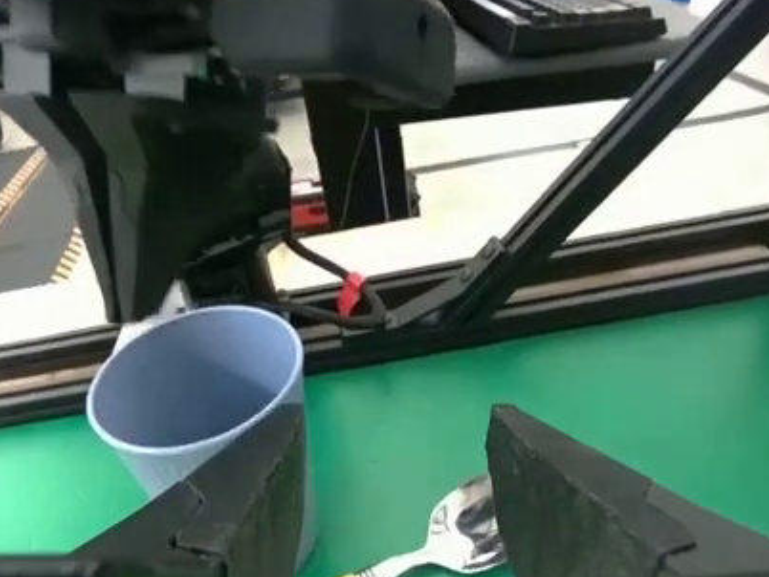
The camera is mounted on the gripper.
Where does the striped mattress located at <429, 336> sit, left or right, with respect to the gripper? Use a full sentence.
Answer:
I don't see a striped mattress.
